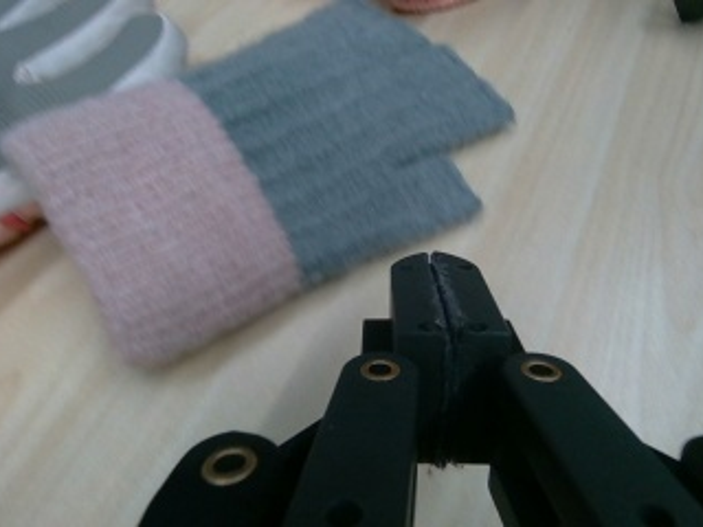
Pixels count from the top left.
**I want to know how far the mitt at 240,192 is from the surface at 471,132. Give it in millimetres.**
86

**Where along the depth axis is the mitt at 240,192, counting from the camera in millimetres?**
145

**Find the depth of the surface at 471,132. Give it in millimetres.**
173

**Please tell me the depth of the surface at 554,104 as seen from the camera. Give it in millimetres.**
184

